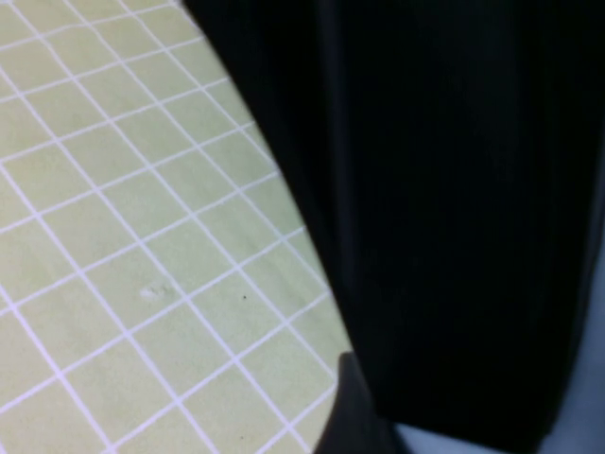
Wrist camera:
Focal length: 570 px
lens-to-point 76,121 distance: 16.1 inches
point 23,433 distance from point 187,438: 3.2 inches
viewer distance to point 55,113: 16.0 inches
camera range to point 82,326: 12.7 inches
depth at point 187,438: 11.9 inches
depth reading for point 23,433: 11.3 inches
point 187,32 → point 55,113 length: 5.8 inches
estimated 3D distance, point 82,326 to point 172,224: 3.5 inches
